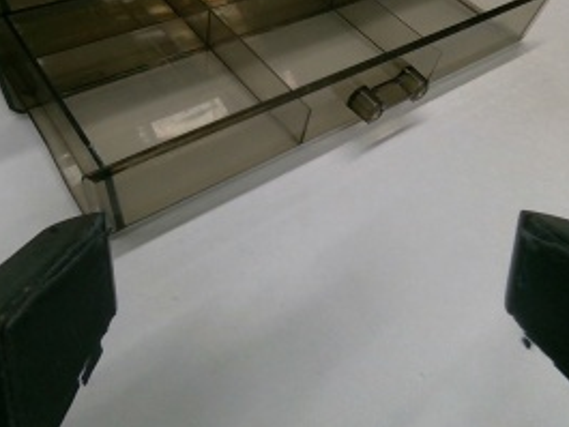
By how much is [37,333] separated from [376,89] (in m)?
0.147

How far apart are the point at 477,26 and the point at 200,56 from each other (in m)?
0.117

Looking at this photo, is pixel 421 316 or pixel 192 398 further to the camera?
pixel 421 316

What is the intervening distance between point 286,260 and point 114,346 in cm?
5.6

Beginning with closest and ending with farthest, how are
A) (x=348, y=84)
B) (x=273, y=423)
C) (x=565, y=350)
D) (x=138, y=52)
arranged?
(x=565, y=350) < (x=273, y=423) < (x=348, y=84) < (x=138, y=52)

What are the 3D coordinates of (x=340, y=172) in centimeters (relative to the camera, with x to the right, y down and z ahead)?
(2.0, -1.5, 17.4)

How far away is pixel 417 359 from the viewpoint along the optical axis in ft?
0.444

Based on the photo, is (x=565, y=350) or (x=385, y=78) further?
(x=385, y=78)

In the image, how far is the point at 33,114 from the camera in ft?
0.542

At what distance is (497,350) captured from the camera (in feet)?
0.462

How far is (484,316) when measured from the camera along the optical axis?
147mm

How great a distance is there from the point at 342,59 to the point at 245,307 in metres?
0.130

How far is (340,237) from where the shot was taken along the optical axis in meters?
0.157

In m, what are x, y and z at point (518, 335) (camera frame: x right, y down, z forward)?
(0.070, 0.037, 0.144)

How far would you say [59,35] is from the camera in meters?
0.165

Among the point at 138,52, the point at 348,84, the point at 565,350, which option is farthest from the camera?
the point at 138,52

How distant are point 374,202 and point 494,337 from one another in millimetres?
57

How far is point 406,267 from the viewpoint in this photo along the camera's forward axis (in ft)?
0.504

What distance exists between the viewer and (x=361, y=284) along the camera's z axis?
0.484 ft

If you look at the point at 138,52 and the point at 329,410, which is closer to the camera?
the point at 329,410

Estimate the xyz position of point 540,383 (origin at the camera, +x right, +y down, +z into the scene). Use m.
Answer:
(0.073, 0.048, 0.137)

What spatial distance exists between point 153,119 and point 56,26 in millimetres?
46

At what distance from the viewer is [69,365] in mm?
72
